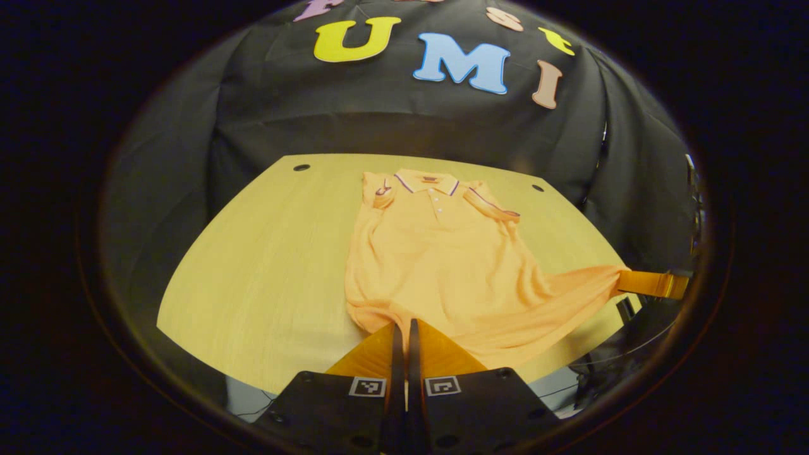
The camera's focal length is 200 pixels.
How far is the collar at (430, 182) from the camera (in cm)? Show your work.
Real size: about 16.6 cm
Edges: (398, 179), (457, 186)
Apparent size = sqrt((457 - 398)^2 + (186 - 179)^2) = 59 px
Depth = focal length * real size / apparent size = 200 * 16.6 / 59 = 56.3 cm
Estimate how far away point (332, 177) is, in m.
0.543
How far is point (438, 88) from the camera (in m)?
0.578
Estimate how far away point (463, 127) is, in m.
0.686
